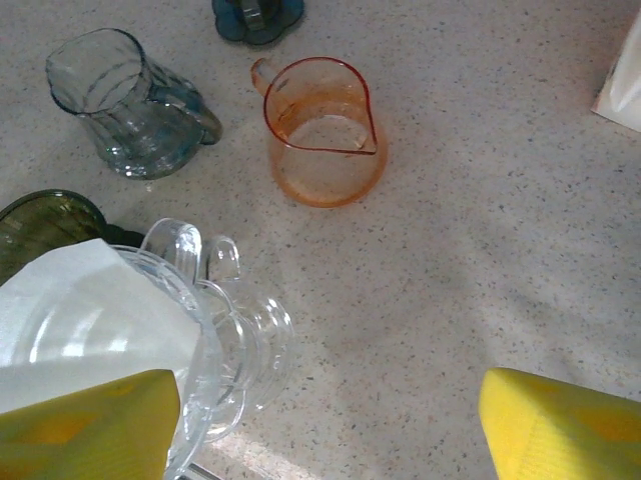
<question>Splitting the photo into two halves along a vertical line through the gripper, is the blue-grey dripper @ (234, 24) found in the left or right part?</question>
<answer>left</answer>
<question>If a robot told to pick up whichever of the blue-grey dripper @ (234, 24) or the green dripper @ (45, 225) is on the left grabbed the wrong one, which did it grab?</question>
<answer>the blue-grey dripper</answer>
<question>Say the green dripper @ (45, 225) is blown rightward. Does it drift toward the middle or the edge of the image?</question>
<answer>the middle</answer>
